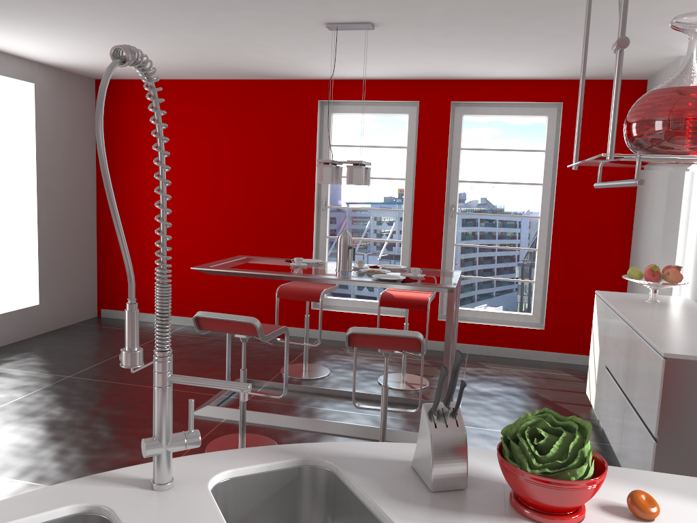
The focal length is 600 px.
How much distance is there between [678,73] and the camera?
1.12 m

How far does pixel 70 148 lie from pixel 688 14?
20.3 ft

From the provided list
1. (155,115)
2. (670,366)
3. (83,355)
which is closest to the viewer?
(155,115)

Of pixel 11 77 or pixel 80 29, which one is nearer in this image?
pixel 80 29

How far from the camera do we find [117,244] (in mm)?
6648

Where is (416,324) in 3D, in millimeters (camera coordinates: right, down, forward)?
(678, 624, 5984)

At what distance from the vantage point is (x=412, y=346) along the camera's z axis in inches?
121

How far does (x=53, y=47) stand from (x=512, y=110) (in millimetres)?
4040

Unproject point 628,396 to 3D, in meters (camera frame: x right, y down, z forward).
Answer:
(1.52, 0.73, 3.27)

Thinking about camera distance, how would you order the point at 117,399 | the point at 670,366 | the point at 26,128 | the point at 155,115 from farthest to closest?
the point at 26,128, the point at 117,399, the point at 670,366, the point at 155,115

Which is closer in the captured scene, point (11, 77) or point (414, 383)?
point (414, 383)

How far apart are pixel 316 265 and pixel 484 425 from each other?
1.58 meters

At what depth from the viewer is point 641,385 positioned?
303 cm

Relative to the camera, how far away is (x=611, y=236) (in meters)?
5.49

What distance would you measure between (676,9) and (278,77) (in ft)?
11.9

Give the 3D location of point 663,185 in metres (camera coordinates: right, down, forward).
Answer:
(2.39, -0.57, 4.57)

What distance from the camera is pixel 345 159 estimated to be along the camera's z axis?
609 centimetres

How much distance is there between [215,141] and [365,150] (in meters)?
1.57

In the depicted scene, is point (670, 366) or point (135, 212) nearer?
point (670, 366)

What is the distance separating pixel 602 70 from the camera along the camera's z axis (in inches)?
196

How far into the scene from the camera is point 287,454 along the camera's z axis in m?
1.53

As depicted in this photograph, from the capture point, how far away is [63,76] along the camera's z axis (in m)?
6.02

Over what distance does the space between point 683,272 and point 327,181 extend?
2.87 meters
